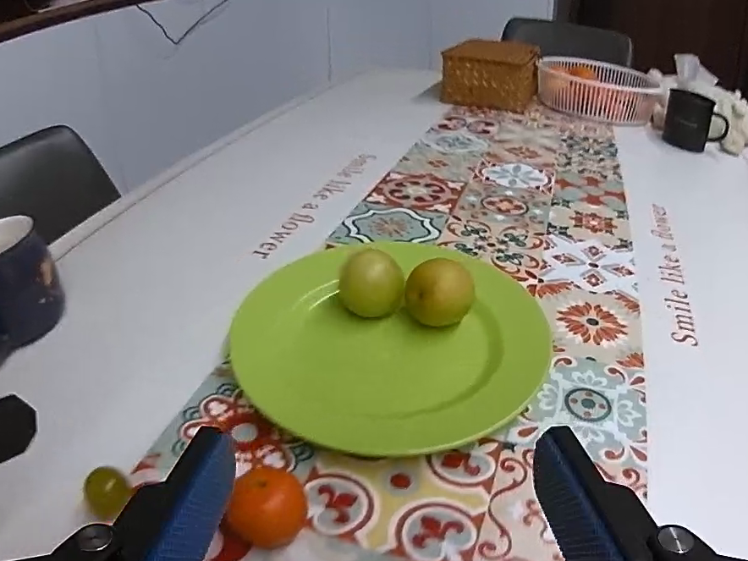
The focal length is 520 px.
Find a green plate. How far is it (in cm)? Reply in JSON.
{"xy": [393, 387], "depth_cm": 32.4}
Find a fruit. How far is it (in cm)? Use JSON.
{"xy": [266, 508], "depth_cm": 22.4}
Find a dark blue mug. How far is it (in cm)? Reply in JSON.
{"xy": [17, 302], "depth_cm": 33.3}
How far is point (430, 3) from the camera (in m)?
1.736
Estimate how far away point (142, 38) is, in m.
1.063
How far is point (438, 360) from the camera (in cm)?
34.3
